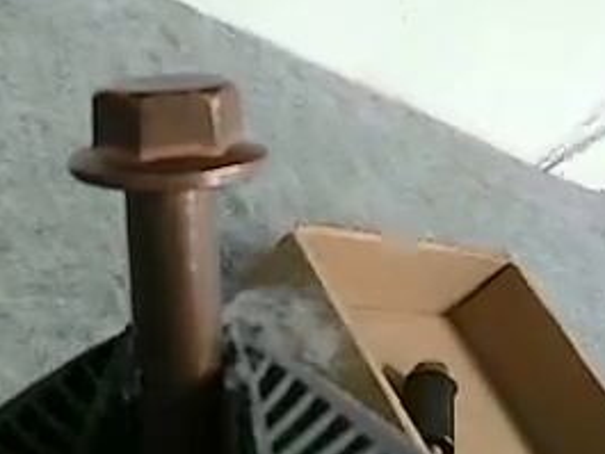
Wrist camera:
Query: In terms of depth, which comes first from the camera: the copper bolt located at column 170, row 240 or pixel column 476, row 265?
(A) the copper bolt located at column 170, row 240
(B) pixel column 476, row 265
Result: (A) the copper bolt located at column 170, row 240
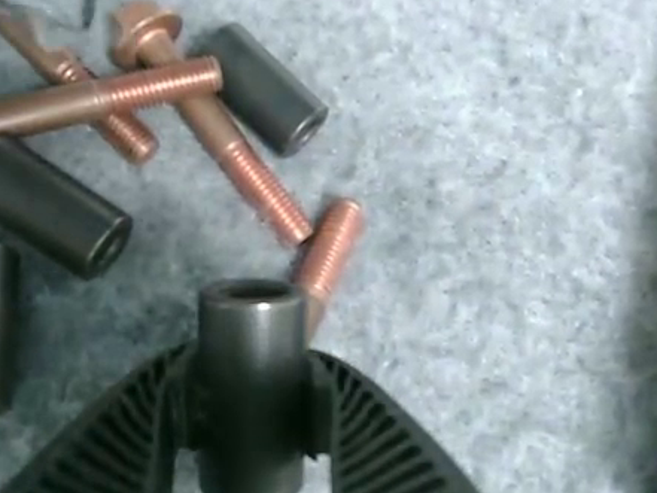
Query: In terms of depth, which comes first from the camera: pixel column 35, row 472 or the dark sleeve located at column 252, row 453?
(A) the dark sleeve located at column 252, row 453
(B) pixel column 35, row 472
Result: (B) pixel column 35, row 472
